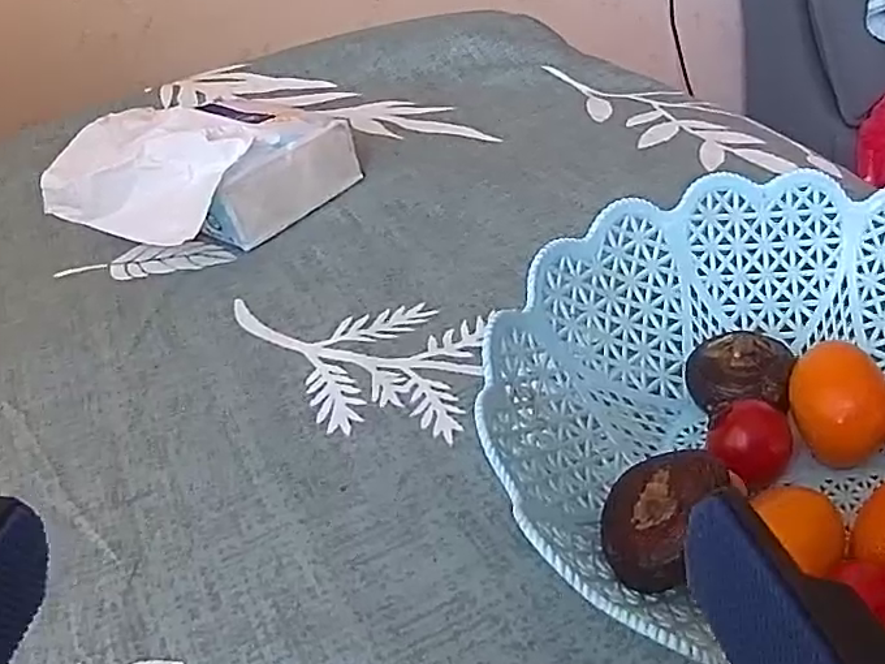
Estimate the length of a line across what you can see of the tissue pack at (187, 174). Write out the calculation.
True size: about 17.7 cm
Edges: (46, 168), (354, 183)
Size in pixels = sqrt((354 - 46)^2 + (183 - 168)^2) = 308 px
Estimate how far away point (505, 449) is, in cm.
22.0
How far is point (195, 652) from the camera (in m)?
0.230
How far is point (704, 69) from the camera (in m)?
1.523
